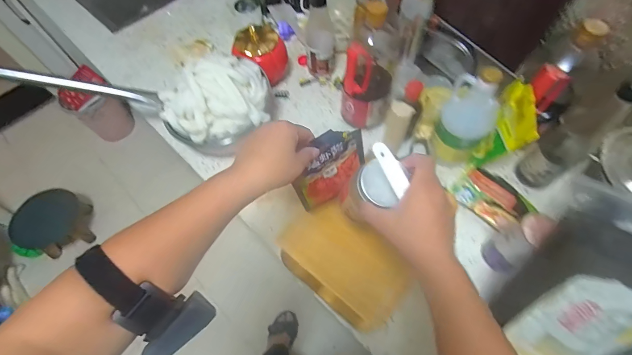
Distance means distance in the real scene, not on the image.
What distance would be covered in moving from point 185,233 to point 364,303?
0.32m

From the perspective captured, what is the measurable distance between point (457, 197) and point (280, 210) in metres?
0.34

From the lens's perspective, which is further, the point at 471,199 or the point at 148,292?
the point at 471,199

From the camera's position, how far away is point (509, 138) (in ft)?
1.82

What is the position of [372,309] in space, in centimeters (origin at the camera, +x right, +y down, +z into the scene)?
(8.9, 20.6, 48.8)

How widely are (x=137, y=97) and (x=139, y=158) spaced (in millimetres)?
1394

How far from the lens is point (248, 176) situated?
0.32m

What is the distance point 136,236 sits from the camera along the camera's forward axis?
0.896 ft

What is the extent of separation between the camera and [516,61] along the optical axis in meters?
0.60

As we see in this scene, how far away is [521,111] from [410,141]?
0.666ft

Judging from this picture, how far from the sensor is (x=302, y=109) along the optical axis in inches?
28.84

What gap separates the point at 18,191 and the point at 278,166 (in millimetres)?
1804

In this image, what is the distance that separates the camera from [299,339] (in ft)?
4.10

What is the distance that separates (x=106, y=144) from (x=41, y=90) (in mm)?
614

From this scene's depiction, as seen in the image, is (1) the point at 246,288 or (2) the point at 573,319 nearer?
(2) the point at 573,319

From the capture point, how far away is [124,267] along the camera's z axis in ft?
0.82

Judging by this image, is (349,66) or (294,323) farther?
(294,323)

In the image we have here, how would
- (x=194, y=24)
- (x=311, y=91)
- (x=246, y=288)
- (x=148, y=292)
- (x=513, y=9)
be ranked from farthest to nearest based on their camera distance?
(x=246, y=288) → (x=194, y=24) → (x=311, y=91) → (x=513, y=9) → (x=148, y=292)

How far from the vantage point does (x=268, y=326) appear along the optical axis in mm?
1199

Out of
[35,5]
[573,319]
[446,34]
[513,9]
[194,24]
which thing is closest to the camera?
[573,319]

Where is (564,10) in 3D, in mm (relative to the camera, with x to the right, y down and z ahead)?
(436, -292, 549)

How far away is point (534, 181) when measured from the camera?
59.0 cm

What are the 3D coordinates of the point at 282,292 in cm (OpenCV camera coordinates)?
(-13.1, 45.4, 123.2)
